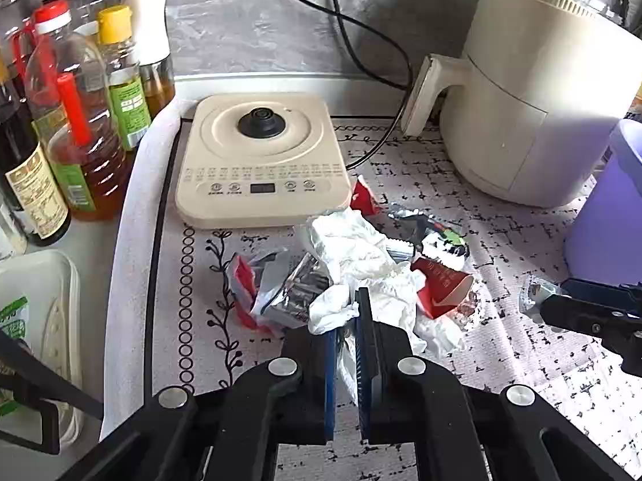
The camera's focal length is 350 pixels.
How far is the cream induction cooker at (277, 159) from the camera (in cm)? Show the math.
Actual size ≈ 17.1 cm
Endpoints: (183, 162), (342, 157)
Size in the image = √((342 - 183)² + (162 - 157)²) = 159 px
Depth = focal length × actual size / size in the image = 350 × 17.1 / 159 = 37.6 cm
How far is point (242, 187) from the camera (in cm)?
32.8
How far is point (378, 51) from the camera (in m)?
0.461
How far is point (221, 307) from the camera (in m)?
0.270
